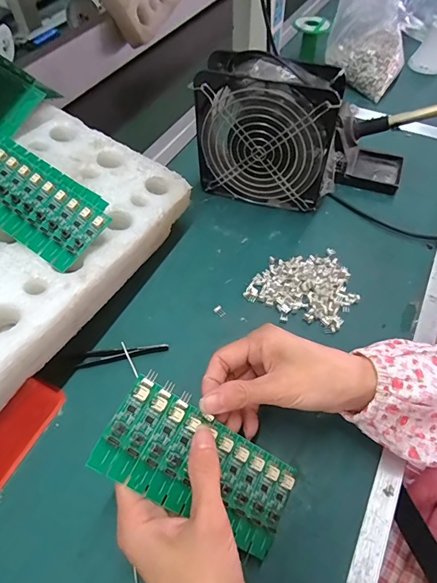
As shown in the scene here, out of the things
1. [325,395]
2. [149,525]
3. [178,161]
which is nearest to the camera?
[149,525]

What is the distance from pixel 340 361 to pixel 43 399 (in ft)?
0.81

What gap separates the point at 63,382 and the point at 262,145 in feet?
1.04

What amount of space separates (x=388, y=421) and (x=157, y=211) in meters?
0.28

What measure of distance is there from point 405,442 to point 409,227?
0.28 meters

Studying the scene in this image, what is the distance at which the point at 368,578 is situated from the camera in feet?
0.84

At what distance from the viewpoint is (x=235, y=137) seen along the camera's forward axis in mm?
426

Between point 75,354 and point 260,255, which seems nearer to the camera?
point 75,354

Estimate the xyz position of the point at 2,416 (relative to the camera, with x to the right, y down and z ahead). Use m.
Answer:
(-0.169, 0.098, 0.296)

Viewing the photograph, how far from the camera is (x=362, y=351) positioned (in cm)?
29.0

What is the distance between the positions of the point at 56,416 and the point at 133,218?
19.5cm

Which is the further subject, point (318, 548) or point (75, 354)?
point (75, 354)

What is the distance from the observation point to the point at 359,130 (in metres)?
0.48

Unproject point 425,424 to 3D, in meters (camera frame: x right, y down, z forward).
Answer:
(0.158, 0.101, 0.280)

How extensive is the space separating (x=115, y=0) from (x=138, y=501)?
27.96 inches

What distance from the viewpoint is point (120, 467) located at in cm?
23.3

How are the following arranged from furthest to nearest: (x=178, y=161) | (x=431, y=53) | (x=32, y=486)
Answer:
(x=431, y=53) > (x=178, y=161) > (x=32, y=486)

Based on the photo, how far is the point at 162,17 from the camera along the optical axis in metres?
0.69

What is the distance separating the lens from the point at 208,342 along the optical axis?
374mm

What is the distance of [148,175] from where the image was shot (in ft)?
1.37

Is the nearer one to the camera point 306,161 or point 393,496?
point 393,496

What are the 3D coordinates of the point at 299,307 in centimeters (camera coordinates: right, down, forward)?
(8.4, 1.7, 39.0)

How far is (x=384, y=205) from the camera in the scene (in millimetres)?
482
